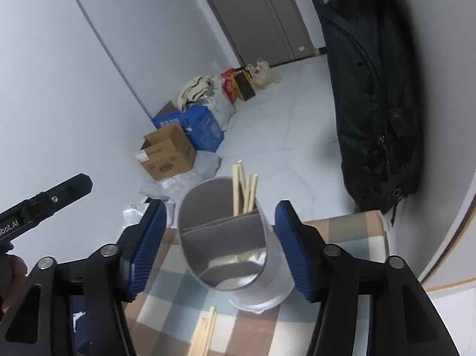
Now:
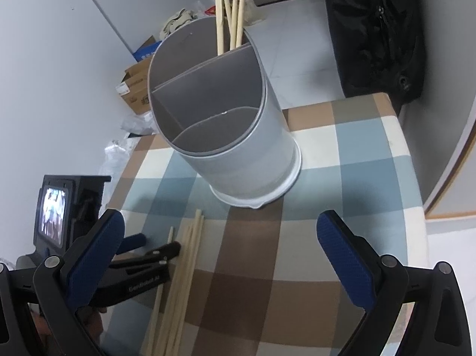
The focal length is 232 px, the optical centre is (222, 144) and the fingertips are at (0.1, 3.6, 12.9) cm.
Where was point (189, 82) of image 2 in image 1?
[211, 231]
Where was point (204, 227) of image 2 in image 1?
[217, 319]
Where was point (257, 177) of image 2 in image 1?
[260, 298]
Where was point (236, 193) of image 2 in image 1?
[244, 303]
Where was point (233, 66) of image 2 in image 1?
[244, 226]
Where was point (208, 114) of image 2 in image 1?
[225, 251]
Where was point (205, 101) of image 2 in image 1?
[223, 244]
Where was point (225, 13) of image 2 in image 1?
[240, 184]
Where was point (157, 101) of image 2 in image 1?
[186, 240]
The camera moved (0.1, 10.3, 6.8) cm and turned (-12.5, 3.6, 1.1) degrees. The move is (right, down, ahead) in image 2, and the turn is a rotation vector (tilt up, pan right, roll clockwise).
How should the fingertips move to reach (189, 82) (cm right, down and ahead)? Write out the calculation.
In image 1: (211, 231)
Lens distortion: too large to triangulate
Estimated depth: about 20.6 cm
Right of the camera: about -3.0 cm
Down from the camera: about -5.7 cm
Offset = (right, down, depth) - fingertips = (-3.0, -5.7, 20.6) - (0.1, 3.6, 12.9) = (-3.1, -9.3, 7.7) cm
If I closed now, would that point be between the fingertips? no
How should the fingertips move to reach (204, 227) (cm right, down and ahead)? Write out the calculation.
In image 1: (217, 319)
Lens distortion: too large to triangulate
Estimated depth: about 25.3 cm
Right of the camera: about -2.0 cm
Down from the camera: about 9.5 cm
Offset = (right, down, depth) - fingertips = (-2.0, 9.5, 25.3) - (0.1, 3.6, 12.9) = (-2.1, 5.9, 12.4) cm
If I closed now, would that point be between the fingertips? no
